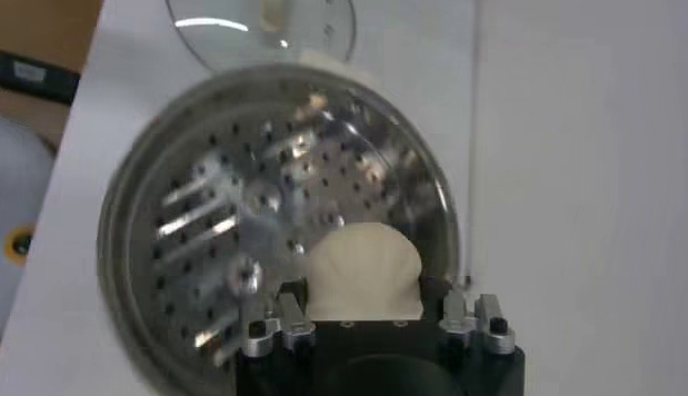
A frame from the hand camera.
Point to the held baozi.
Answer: (362, 269)
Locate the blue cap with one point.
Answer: Not in frame.
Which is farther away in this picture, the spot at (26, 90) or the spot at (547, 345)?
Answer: The spot at (26, 90).
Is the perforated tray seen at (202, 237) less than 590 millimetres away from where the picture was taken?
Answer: Yes.
